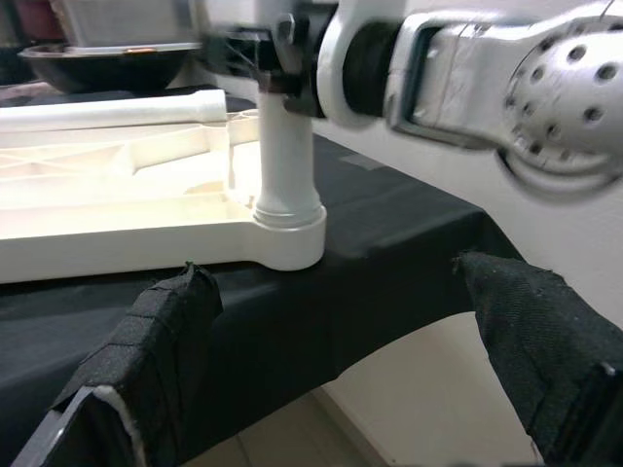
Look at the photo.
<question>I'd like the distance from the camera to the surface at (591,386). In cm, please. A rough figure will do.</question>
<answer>About 6 cm</answer>
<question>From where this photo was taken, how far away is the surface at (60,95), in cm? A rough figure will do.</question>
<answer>About 74 cm</answer>
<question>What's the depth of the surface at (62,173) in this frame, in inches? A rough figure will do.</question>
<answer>About 14 in</answer>
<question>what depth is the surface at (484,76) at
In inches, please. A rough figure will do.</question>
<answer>About 6 in</answer>
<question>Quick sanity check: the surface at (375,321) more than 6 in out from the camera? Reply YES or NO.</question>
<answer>YES</answer>
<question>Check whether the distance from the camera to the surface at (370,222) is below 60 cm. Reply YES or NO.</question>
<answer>YES</answer>
